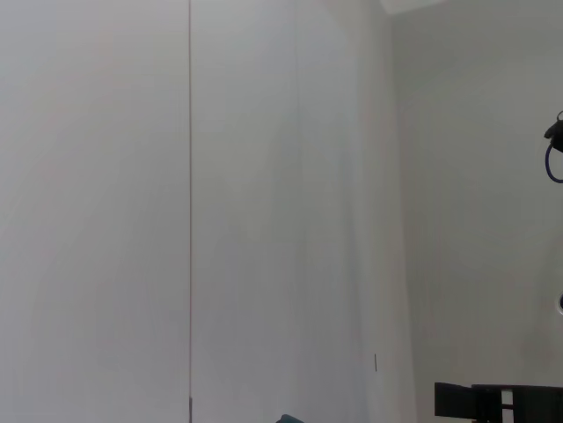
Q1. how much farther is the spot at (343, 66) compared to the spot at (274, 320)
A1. Approximately 44 cm

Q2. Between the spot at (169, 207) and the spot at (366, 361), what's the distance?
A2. Approximately 79 cm

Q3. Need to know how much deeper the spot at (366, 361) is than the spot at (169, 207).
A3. Approximately 61 cm

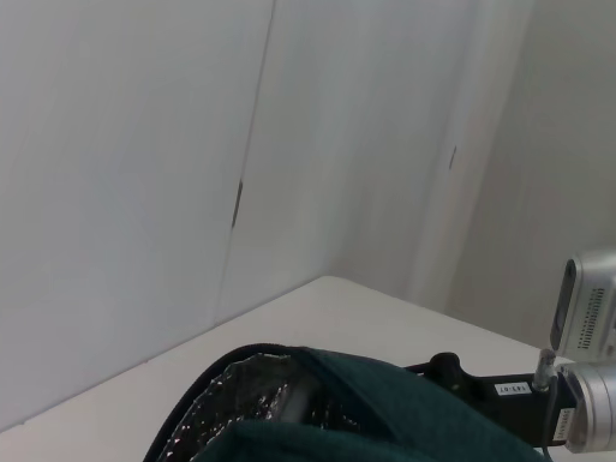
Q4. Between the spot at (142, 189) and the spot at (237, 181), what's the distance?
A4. Approximately 14 cm

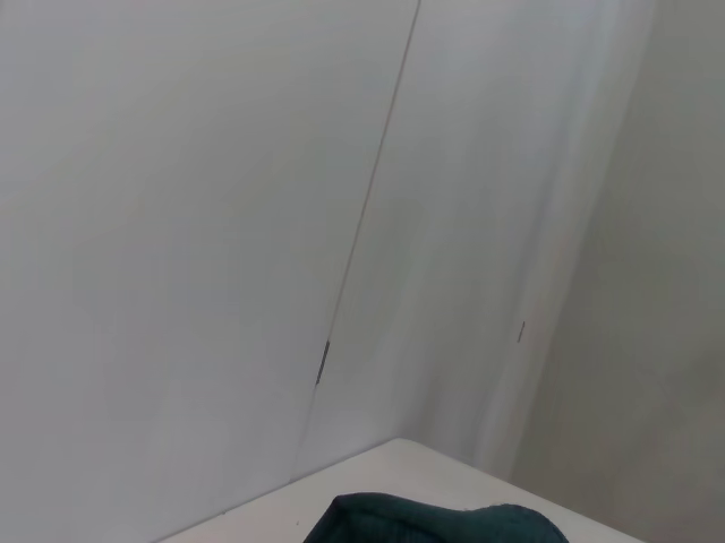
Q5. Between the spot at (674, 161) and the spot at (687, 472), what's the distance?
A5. Approximately 73 cm

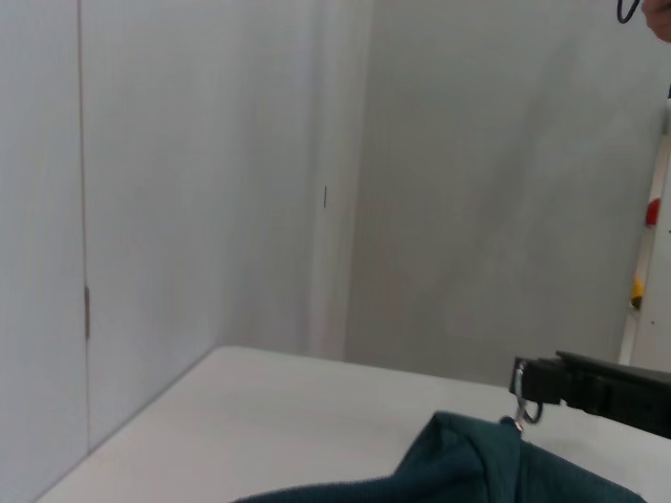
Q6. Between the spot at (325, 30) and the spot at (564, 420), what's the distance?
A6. Approximately 72 cm

